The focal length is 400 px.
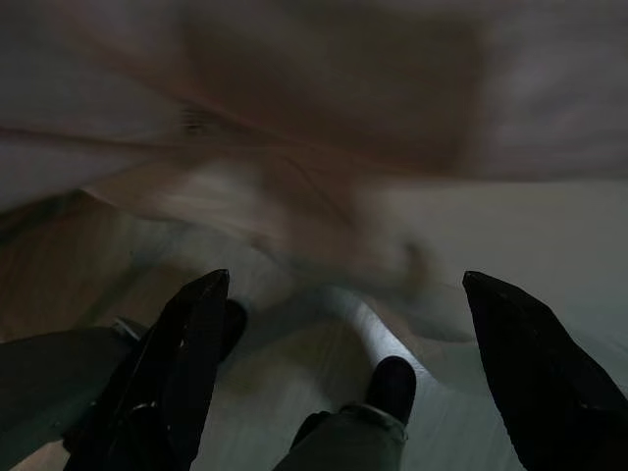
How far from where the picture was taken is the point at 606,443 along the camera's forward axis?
0.215 ft

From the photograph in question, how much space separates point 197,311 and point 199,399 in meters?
0.02

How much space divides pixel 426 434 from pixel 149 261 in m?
0.57

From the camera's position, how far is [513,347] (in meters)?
0.09

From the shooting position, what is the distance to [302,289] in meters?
0.66

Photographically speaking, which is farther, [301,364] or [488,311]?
[301,364]

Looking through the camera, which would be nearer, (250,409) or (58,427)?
(58,427)

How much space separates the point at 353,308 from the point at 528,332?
0.57 metres

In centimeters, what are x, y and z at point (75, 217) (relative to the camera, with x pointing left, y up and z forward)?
(50.5, 2.8, 83.5)

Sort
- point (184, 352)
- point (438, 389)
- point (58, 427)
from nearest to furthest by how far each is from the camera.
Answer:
1. point (184, 352)
2. point (58, 427)
3. point (438, 389)

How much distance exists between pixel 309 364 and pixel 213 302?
0.58 m

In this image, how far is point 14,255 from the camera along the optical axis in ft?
2.83

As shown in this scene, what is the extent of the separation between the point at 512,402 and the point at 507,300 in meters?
0.02

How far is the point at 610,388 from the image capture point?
0.226 feet

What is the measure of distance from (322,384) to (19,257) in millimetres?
720

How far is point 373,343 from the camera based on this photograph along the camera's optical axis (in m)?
0.63

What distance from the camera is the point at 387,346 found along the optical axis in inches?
24.61

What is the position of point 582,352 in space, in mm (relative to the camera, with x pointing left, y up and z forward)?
(-52, -24, 76)

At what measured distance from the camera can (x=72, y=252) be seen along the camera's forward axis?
2.732 ft

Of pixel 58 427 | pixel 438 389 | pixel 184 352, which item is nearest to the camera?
pixel 184 352

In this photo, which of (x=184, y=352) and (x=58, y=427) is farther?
(x=58, y=427)

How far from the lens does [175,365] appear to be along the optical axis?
0.244ft

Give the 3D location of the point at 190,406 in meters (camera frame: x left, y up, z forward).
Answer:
(0.025, -0.035, 0.080)
